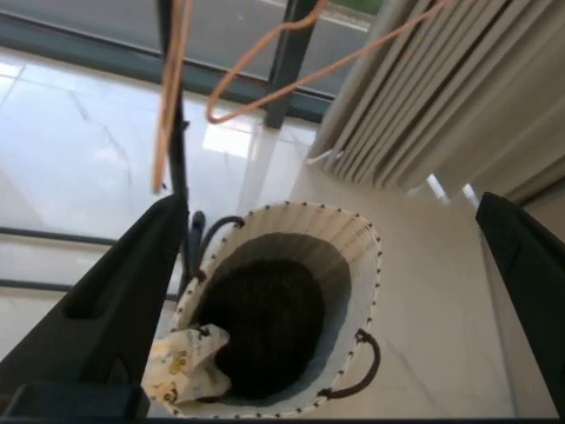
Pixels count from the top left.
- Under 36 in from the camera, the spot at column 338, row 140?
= No
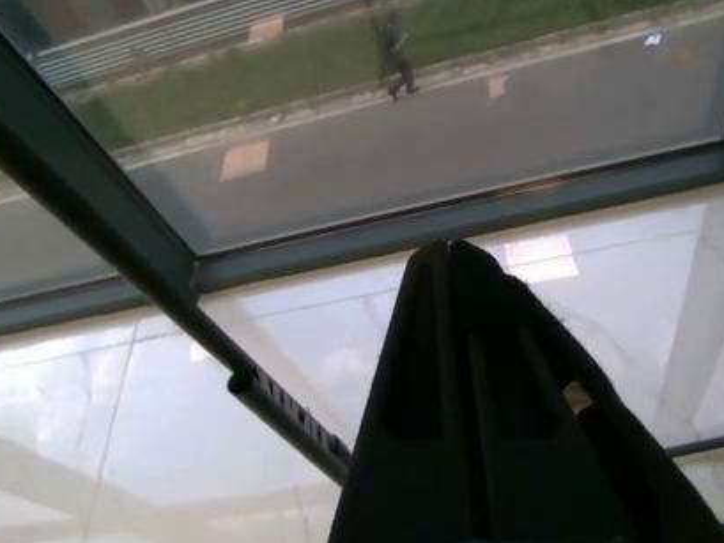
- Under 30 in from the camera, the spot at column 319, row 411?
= No
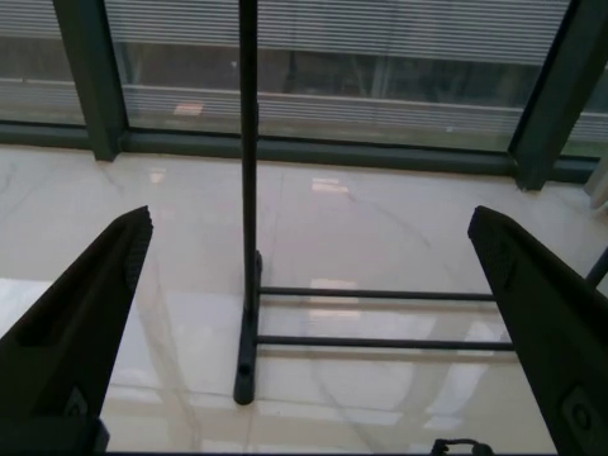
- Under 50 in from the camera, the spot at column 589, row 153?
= No
